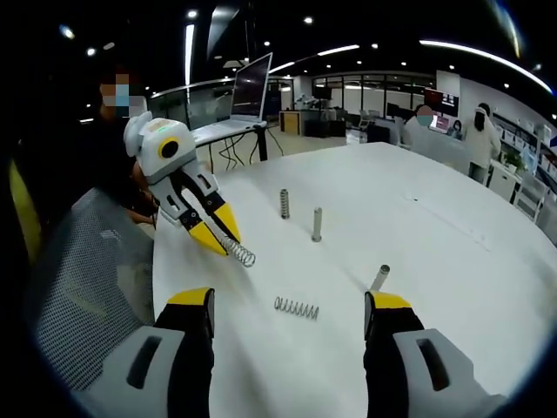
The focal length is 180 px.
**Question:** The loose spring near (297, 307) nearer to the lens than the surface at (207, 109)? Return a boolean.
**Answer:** true

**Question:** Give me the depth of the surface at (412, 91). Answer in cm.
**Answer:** 365.3 centimetres

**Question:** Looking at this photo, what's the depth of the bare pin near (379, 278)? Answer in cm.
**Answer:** 17.3 centimetres

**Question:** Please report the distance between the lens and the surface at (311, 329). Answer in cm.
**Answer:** 17.3 centimetres

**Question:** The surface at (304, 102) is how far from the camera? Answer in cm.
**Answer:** 458.5 centimetres

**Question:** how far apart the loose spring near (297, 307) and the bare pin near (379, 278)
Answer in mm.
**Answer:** 100 millimetres

